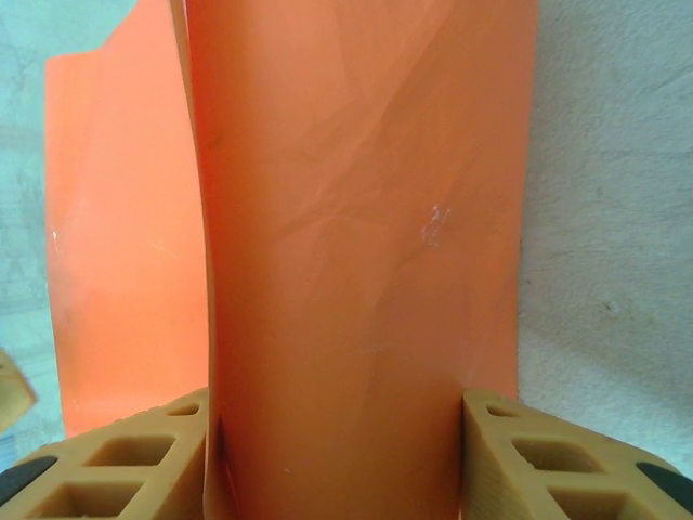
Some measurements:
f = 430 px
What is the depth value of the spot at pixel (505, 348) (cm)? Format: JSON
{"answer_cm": 11.1}
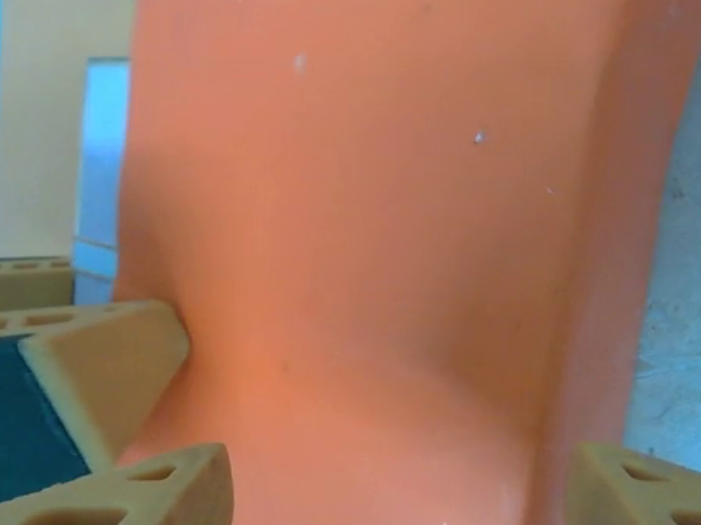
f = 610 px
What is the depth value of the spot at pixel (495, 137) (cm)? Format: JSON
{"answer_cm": 10.9}
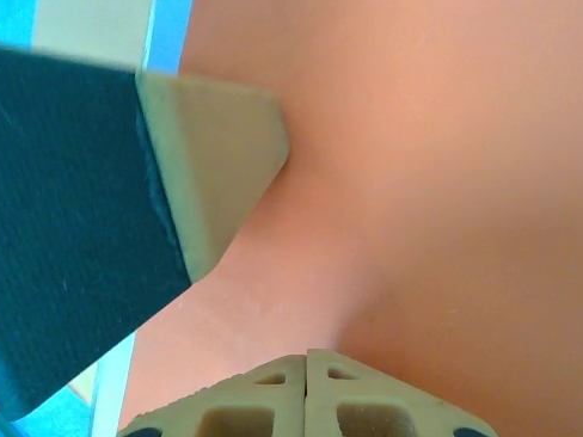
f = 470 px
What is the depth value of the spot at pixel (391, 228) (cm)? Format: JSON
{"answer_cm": 9.3}
